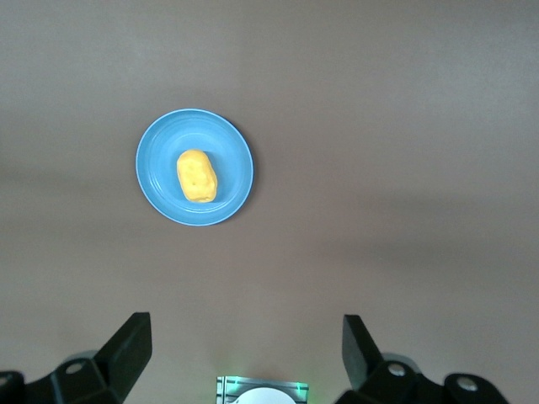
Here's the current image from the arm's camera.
Q1. how much further forward from the fingertips to the blue plate at (180,130)
A1. 40.2 centimetres

Q2. what move, relative to the hand itself, reaches the smooth yellow potato at (197,177)
A2. left by 10.4 centimetres, up by 6.0 centimetres, forward by 36.9 centimetres

Q3. How far must the end effector travel sideways and vertically to aim directly at the blue plate at (180,130)?
A3. left by 13.8 centimetres, up by 13.6 centimetres

